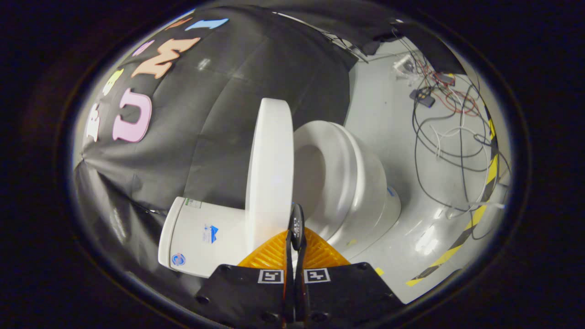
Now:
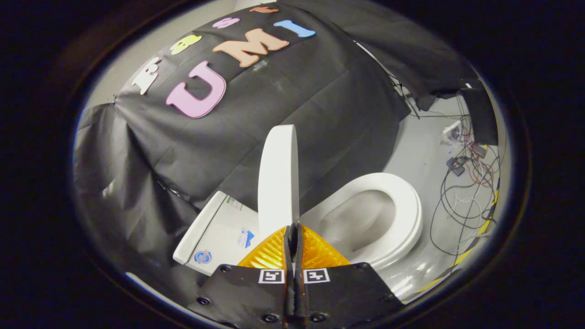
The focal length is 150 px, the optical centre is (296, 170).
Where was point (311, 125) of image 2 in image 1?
[241, 101]
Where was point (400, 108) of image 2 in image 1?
[343, 58]
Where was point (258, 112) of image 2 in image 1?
[187, 110]
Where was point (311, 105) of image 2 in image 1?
[233, 83]
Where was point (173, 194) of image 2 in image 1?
[155, 214]
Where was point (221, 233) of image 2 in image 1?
[186, 236]
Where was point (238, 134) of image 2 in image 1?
[178, 138]
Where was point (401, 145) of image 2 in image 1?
[356, 92]
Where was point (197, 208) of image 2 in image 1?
hidden
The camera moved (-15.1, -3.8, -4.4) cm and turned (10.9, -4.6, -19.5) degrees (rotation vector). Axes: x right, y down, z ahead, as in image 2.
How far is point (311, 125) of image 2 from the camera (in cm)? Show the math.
Same point in image 1: (241, 101)
Lens distortion: too large to triangulate
Estimated depth ≈ 65.4 cm
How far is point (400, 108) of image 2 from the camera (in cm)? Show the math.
Same point in image 1: (343, 58)
Lens distortion: too large to triangulate
Estimated depth ≈ 80.2 cm
